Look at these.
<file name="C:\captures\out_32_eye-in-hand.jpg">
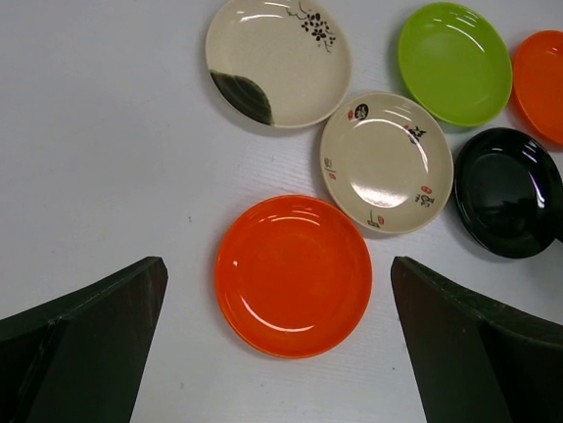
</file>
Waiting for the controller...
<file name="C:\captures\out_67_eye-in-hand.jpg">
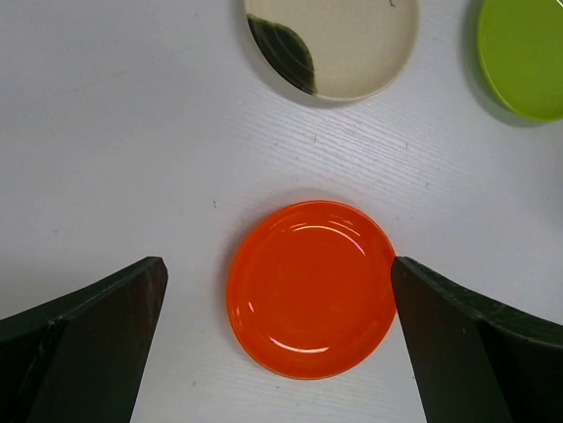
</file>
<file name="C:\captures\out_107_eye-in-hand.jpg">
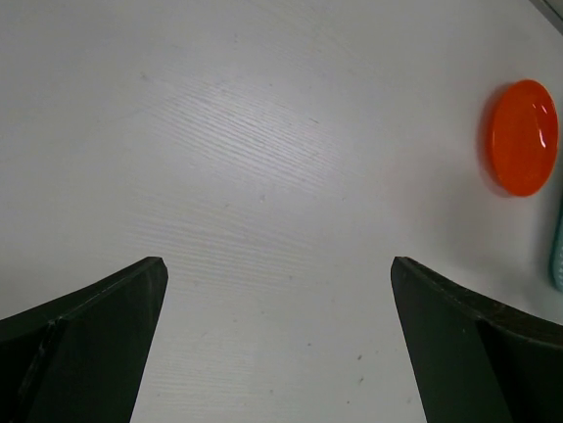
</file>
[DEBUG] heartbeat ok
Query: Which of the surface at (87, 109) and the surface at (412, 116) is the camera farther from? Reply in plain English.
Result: Looks like the surface at (412, 116).
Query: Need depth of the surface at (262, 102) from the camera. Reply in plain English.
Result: Somewhere near 325 millimeters.
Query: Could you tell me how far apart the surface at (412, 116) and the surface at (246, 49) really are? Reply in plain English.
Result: 194 millimeters
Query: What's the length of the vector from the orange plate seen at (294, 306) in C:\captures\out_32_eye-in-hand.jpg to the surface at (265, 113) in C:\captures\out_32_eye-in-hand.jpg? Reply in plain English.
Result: ~191 millimeters
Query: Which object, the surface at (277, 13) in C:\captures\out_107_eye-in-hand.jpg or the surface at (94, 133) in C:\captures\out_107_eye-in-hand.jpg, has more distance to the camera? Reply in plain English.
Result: The surface at (277, 13) in C:\captures\out_107_eye-in-hand.jpg lies farther out.
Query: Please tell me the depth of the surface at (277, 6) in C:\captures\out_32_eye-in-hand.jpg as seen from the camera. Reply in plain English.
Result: I'd say 411 millimeters.
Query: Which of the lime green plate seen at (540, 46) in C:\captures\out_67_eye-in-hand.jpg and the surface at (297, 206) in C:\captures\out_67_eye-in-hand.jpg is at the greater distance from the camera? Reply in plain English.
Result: The lime green plate seen at (540, 46) in C:\captures\out_67_eye-in-hand.jpg lies farther out.
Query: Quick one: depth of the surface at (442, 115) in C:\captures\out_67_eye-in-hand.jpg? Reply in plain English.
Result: Approximately 347 millimeters.
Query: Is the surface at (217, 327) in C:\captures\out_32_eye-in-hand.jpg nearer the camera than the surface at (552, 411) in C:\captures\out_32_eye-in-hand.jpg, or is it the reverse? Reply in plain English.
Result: The surface at (552, 411) in C:\captures\out_32_eye-in-hand.jpg is closer.
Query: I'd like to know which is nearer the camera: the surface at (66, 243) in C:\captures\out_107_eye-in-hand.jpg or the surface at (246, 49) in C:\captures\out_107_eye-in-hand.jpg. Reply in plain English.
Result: The surface at (66, 243) in C:\captures\out_107_eye-in-hand.jpg, I think.
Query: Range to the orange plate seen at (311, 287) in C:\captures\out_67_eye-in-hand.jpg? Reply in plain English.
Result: The orange plate seen at (311, 287) in C:\captures\out_67_eye-in-hand.jpg sits about 320 millimeters away.
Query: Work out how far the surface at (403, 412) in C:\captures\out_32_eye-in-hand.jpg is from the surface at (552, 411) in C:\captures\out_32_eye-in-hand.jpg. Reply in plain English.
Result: 359 millimeters or so.
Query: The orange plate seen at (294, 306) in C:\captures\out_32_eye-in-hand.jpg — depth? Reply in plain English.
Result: Looks like 358 millimeters.
